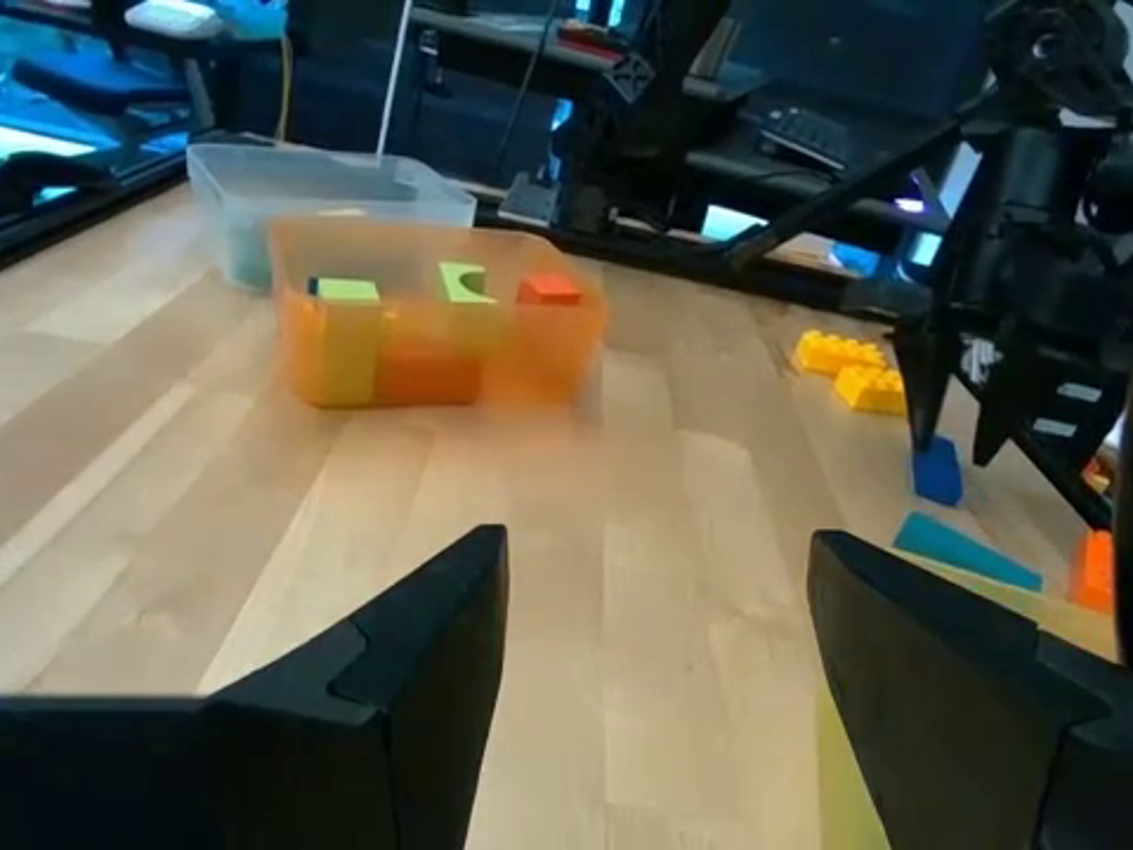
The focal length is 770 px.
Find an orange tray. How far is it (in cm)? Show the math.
Position in the image: (435, 315)
Edges: (279, 312), (605, 312)
Size in the image = 605 − 279 = 326 px
Real size ≈ 18.4 cm
Depth = focal length × real size / size in the image = 770 × 18.4 / 326 = 43.5 cm
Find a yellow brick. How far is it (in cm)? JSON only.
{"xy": [829, 352], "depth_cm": 61.2}
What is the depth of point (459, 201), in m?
0.600
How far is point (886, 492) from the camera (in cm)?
47.3
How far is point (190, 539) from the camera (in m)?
0.315
